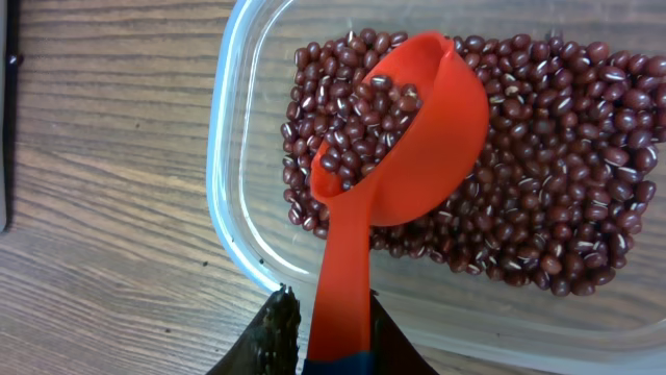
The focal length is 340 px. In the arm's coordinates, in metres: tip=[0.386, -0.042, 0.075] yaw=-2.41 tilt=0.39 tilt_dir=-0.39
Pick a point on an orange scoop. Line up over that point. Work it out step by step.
Orange scoop: pixel (421, 171)
Spot straight below the gripper: (329, 310)
Error right in the image: about 0.026 m
Error up in the image: about 0.038 m
Image right, in the arm's axes = (cos(yaw), sin(yaw)) = (cos(-2.41), sin(-2.41)) = (-0.744, -0.668)
Image up, in the arm's axes = (-sin(yaw), cos(yaw)) = (0.668, -0.744)
Move = error right * image right + error up * image up = 0.026 * (-0.744, -0.668) + 0.038 * (0.668, -0.744) = (0.006, -0.046) m
New position = tip + move = (0.386, -0.042) + (0.006, -0.046) = (0.392, -0.088) m
Length of the move = sqrt(0.006^2 + (-0.046)^2) = 0.046 m
Lined up before the move (within 0.02 m)? 0.046 >= 0.02, so no
